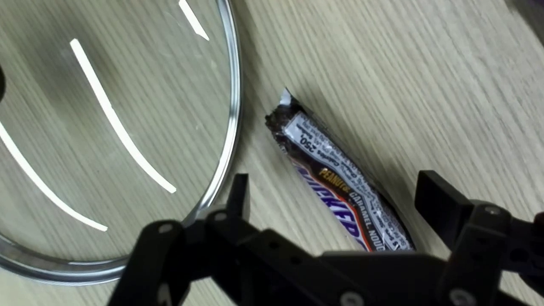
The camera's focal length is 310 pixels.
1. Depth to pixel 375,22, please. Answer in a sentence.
That's 0.17 m.
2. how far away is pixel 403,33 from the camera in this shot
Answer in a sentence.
I'd say 0.16 m.
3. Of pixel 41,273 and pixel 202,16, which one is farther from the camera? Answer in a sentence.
That's pixel 41,273.
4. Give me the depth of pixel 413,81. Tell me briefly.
0.17 m, roughly.
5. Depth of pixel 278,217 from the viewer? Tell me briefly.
Depth: 0.19 m.
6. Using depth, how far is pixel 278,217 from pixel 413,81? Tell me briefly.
Just about 0.11 m.
